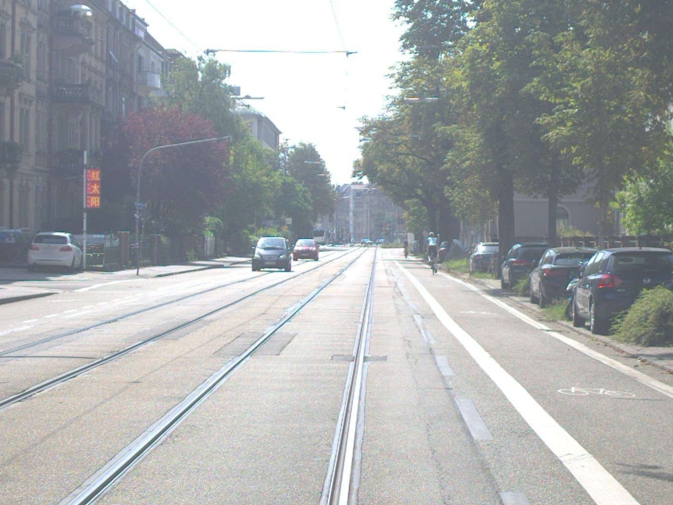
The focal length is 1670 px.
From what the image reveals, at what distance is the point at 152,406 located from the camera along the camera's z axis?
15.0 m

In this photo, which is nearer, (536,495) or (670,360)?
(536,495)

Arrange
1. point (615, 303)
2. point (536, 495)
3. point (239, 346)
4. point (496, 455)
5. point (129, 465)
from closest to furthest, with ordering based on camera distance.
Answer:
point (536, 495) → point (129, 465) → point (496, 455) → point (239, 346) → point (615, 303)

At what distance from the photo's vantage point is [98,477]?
34.7ft

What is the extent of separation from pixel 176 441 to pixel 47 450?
1.23 metres

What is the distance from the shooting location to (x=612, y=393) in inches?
684

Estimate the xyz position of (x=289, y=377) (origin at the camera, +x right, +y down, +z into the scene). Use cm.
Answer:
(-51, 132, 1791)

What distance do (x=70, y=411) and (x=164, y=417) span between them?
88 centimetres

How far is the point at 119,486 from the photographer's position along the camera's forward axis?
10573mm

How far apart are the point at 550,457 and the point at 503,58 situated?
35098 millimetres

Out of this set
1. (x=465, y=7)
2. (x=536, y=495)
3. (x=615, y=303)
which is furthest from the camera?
(x=465, y=7)

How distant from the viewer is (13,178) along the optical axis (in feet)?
249

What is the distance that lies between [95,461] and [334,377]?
22.2 feet

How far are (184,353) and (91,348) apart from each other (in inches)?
72.2

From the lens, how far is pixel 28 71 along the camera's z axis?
73.5m

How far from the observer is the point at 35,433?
510 inches

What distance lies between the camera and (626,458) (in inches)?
468

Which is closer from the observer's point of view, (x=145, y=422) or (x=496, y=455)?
(x=496, y=455)

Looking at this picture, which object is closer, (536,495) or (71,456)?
(536,495)

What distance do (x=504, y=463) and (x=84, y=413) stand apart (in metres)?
4.22

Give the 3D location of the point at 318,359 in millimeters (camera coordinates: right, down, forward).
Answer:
(-224, 1322, 20858)

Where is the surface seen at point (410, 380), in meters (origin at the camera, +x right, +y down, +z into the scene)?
(0.79, 1.36, 17.87)

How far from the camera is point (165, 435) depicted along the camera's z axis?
42.6 ft
